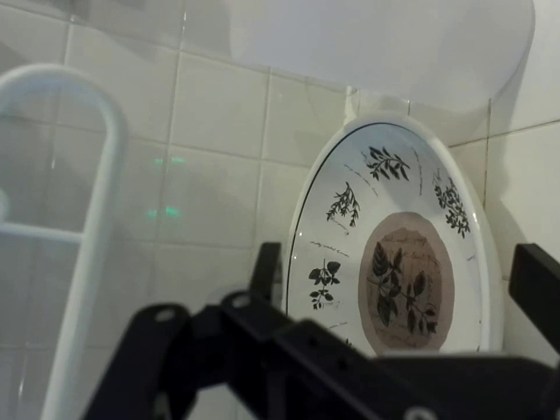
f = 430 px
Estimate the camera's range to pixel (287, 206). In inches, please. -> 22.3 inches.
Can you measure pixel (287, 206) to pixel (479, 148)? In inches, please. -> 10.6 inches.
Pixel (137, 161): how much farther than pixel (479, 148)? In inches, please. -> 5.6 inches.
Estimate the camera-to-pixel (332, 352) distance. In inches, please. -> 3.5 inches.
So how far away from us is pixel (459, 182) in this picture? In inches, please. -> 10.5 inches.
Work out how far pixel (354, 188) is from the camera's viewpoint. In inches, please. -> 19.2 inches.
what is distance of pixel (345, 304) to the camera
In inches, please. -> 19.9 inches.
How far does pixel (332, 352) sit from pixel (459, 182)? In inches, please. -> 8.4 inches.
